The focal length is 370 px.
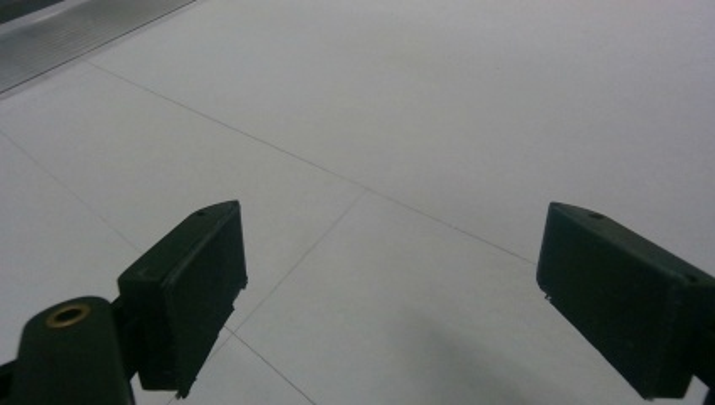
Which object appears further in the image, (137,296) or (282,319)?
(282,319)

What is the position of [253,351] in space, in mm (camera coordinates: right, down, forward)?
(-40, 58, 142)

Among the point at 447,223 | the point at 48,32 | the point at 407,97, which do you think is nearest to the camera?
the point at 447,223

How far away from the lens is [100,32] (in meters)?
0.387

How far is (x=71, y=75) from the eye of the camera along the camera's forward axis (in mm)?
327

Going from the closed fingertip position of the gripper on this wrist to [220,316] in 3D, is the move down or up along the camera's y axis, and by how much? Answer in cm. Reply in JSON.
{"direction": "down", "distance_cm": 1.9}

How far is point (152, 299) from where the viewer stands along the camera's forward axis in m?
0.062

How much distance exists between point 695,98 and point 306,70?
0.832 feet

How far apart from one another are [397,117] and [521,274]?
0.125 metres

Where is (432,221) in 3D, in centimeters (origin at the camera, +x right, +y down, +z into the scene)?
(3.6, 0.9, 17.5)

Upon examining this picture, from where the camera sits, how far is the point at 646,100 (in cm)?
21.7

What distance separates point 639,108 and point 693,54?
0.080 meters

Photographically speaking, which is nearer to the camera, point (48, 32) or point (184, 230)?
point (184, 230)

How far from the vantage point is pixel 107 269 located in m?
0.179

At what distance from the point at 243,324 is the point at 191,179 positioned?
10.4cm

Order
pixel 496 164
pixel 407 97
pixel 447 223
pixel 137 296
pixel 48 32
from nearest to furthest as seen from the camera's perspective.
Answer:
pixel 137 296, pixel 447 223, pixel 496 164, pixel 407 97, pixel 48 32

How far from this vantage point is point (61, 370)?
0.161 feet

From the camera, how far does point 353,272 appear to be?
6.36 inches

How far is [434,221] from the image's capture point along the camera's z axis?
0.573ft

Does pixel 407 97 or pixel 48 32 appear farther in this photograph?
pixel 48 32

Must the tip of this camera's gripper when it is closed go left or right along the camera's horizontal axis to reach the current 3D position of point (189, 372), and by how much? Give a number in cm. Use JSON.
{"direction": "left", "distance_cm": 4.1}

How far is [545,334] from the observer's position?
0.134 meters

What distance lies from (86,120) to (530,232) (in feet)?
1.022

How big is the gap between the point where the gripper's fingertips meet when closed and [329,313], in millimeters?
58

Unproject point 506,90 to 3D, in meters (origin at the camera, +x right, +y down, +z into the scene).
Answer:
(0.098, -0.073, 0.239)

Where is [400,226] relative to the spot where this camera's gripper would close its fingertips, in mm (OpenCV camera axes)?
(12, 5, 63)
